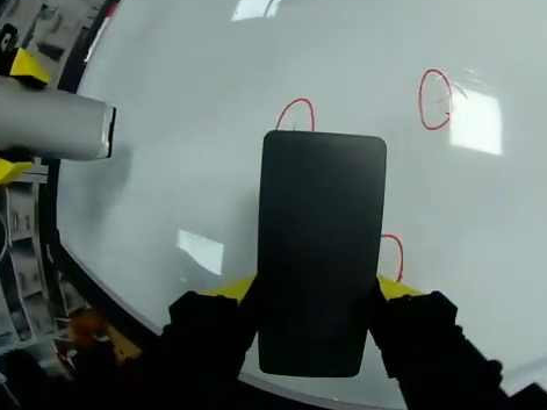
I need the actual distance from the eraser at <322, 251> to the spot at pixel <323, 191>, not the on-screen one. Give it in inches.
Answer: 0.9 inches
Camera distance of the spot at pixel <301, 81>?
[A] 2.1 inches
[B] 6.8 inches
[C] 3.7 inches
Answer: [B]
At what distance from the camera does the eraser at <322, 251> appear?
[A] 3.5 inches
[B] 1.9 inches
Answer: [A]
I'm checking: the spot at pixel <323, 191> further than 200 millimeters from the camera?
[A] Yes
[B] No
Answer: [B]
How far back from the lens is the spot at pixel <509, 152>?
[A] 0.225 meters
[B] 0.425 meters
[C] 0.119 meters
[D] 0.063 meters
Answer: [C]
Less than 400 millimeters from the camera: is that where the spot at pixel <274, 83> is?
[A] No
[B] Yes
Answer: [B]
